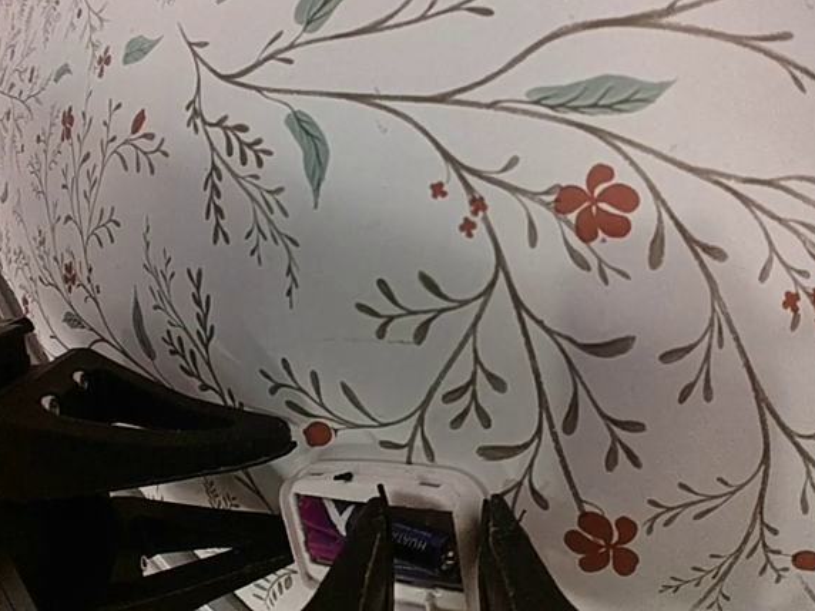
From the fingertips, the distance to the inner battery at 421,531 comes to 0.6 cm.
